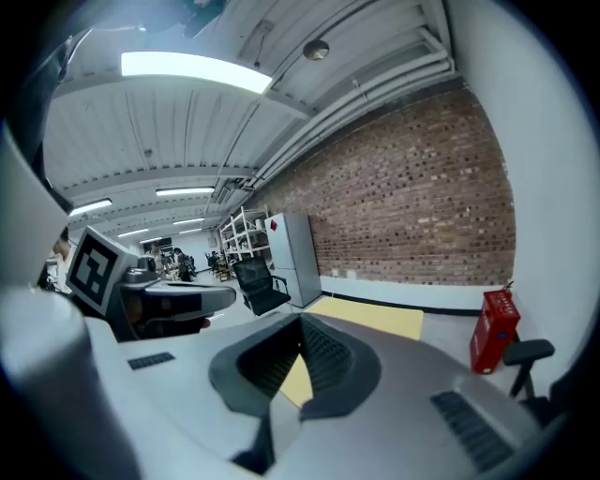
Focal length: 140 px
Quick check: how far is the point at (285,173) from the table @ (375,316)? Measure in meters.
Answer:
I'd say 2.707 m.
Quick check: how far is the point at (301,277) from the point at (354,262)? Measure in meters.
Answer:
I'd say 0.810 m.
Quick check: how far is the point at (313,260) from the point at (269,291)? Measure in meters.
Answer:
I'd say 0.871 m.
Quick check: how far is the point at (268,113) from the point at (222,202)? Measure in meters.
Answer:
I'd say 2.941 m.
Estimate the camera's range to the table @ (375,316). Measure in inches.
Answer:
Depth: 22.9 in.
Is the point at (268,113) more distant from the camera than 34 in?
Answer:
Yes.
